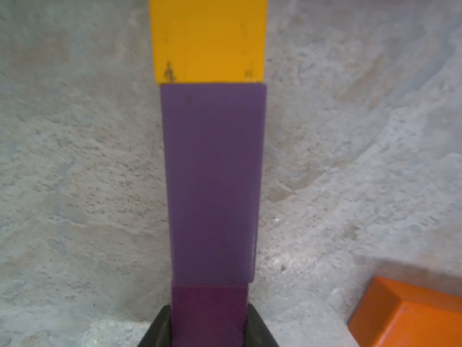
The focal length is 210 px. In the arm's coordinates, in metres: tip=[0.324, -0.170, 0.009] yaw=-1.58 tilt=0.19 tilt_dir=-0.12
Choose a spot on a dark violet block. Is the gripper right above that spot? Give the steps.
Dark violet block: pixel (208, 313)
Where the gripper would land: (209, 311)
Error right in the picture ≈ -0.001 m
Error up in the picture ≈ 0.014 m
Picture right, in the arm's axes = (cos(yaw), sin(yaw)) = (cos(-1.58), sin(-1.58)) = (-0.009, -1.000)
Picture up, in the arm's axes = (-sin(yaw), cos(yaw)) = (1.000, -0.009)
Move = error right · picture right + error up · picture up = -0.001 · (-0.009, -1.000) + 0.014 · (1.000, -0.009) = (0.014, 0.001) m
Target = tip + move = (0.324, -0.170) + (0.014, 0.001) = (0.338, -0.169) m
Length of the move = √(0.014² + 0.001²) = 0.014 m
Lined up (within 0.02 m)? 0.014 < 0.02, so yes
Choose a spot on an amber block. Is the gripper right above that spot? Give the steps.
Amber block: pixel (413, 326)
Where the gripper would land: (209, 311)
Error right in the picture ≈ 0.078 m
Error up in the picture ≈ 0.007 m, ignoring height (the point only appears below the landing spot because of the viewpoint)
Picture right, in the arm's axes = (cos(yaw), sin(yaw)) = (cos(-1.58), sin(-1.58)) = (-0.009, -1.000)
Picture up, in the arm's axes = (-sin(yaw), cos(yaw)) = (1.000, -0.009)
Move = error right · picture right + error up · picture up = 0.078 · (-0.009, -1.000) + 0.007 · (1.000, -0.009) = (0.006, -0.078) m
Target = tip + move = (0.324, -0.170) + (0.006, -0.078) = (0.330, -0.248) m
Length of the move = √(0.006² + (-0.078)²) = 0.078 m
Lined up (within 0.02 m)? 0.078 ≥ 0.02, so no
